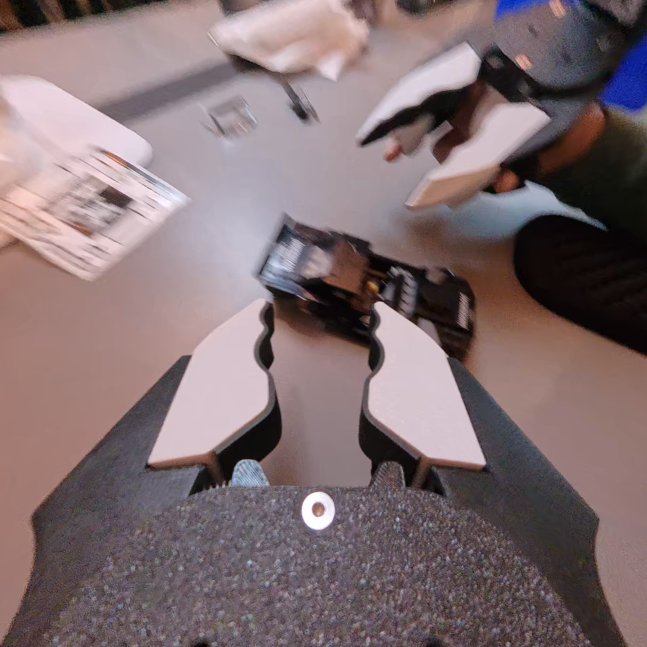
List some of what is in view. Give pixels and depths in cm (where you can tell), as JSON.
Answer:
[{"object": "instruction booklet", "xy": [87, 206], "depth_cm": 21.9}, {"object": "grey table", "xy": [175, 350]}, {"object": "white bag", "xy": [290, 35], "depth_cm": 34.9}]

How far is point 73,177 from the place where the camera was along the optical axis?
225 mm

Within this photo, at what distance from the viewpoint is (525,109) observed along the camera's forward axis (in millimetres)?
169

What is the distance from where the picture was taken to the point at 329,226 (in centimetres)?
25.5

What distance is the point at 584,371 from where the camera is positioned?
0.225 m

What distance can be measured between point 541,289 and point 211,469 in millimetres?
295

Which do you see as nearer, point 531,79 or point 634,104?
point 531,79

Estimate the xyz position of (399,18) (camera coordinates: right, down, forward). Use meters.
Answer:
(0.151, -0.605, 0.538)

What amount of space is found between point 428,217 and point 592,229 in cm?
16.4

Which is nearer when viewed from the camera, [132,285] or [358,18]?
[132,285]

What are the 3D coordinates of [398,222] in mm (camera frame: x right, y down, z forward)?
(75, -101, 271)

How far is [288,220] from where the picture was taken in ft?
0.694

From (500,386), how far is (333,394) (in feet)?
0.430

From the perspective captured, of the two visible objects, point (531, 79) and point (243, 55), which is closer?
point (531, 79)

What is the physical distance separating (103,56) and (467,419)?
0.509 meters

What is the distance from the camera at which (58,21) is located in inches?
59.05

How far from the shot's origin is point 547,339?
23.5 cm

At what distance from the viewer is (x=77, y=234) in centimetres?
20.8
